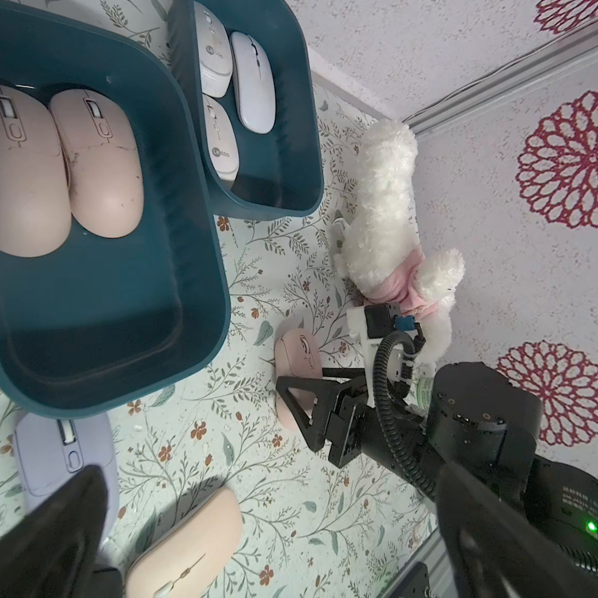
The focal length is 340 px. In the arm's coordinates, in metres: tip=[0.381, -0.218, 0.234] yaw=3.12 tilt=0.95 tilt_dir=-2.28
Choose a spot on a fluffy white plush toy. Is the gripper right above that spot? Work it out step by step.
Fluffy white plush toy: pixel (380, 258)
Where the gripper would land: (97, 416)
Gap right in the picture ≈ 0.321 m
Gap up in the picture ≈ 0.157 m
Picture right, in the arm's axes = (cos(yaw), sin(yaw)) = (cos(3.12), sin(3.12)) = (-1.000, 0.022)
Picture up, in the arm's axes = (-sin(yaw), cos(yaw)) = (-0.022, -1.000)
Move = gap right × picture right + gap up × picture up = 0.321 × (-1.000, 0.022) + 0.157 × (-0.022, -1.000) = (-0.324, -0.150) m
Target = tip + move = (0.381, -0.218) + (-0.324, -0.150) = (0.057, -0.368) m
Length of the move = √((-0.324)² + (-0.150)²) = 0.357 m
Lined up (within 0.02 m)? 0.357 ≥ 0.02, so no
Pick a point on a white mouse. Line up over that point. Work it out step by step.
White mouse: pixel (254, 76)
Where the gripper would land: (97, 416)
Gap right in the picture ≈ 0.148 m
Gap up in the picture ≈ 0.347 m
Picture right, in the arm's axes = (cos(yaw), sin(yaw)) = (cos(3.12), sin(3.12)) = (-1.000, 0.022)
Picture up, in the arm's axes = (-sin(yaw), cos(yaw)) = (-0.022, -1.000)
Move = gap right × picture right + gap up × picture up = 0.148 × (-1.000, 0.022) + 0.347 × (-0.022, -1.000) = (-0.156, -0.344) m
Target = tip + move = (0.381, -0.218) + (-0.156, -0.344) = (0.225, -0.562) m
Length of the move = √((-0.156)² + (-0.344)²) = 0.378 m
Lined up already (within 0.02 m)? 0.378 ≥ 0.02, so no
